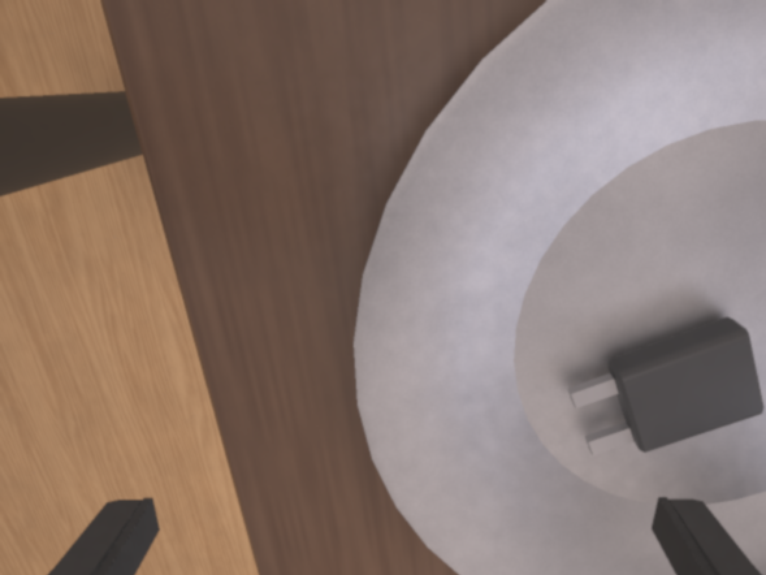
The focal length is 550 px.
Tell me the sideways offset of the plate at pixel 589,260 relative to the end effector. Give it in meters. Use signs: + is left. -0.060
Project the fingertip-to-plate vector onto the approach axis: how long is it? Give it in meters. 0.089
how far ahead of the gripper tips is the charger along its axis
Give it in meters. 0.076
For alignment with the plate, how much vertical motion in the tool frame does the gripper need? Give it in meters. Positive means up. 0.023
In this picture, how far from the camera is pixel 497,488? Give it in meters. 0.209
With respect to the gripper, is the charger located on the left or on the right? right
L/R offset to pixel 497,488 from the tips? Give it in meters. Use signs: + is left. -0.034
